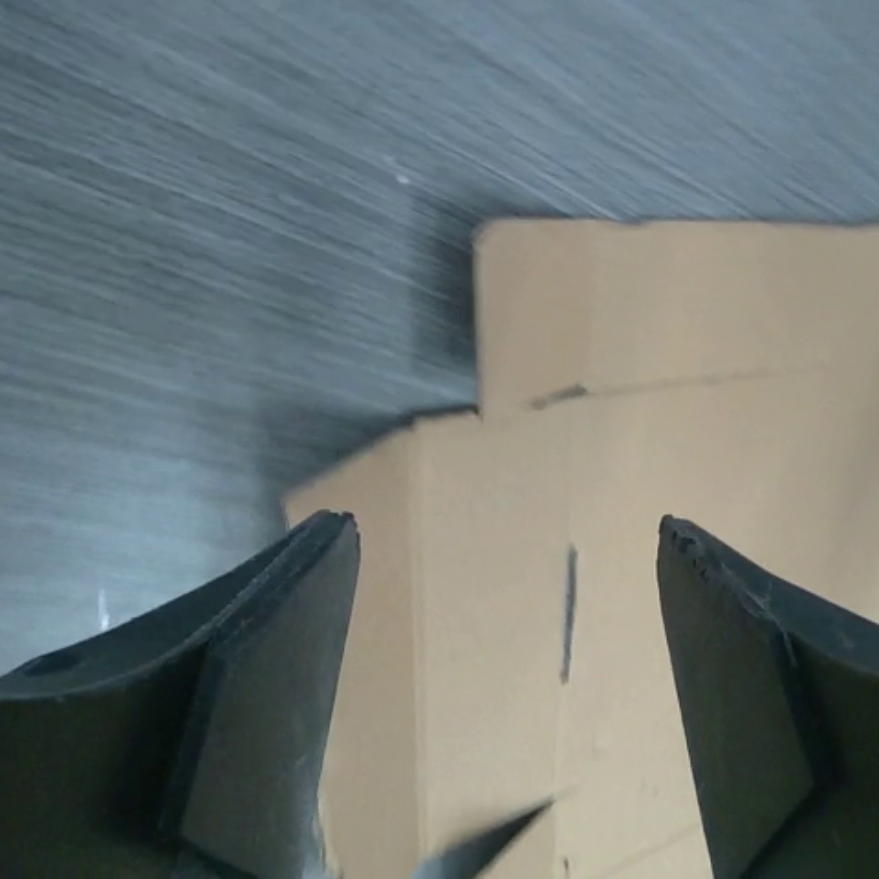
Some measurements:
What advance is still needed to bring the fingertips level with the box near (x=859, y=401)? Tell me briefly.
151 millimeters along the approach axis.
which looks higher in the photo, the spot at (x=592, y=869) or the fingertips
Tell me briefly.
In the photo, the fingertips appear higher than the spot at (x=592, y=869).
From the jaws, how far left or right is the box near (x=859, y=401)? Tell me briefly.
From here, 166 millimeters to the right.
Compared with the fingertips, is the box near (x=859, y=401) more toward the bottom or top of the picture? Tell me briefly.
The box near (x=859, y=401) is closer to the top edge than the fingertips.
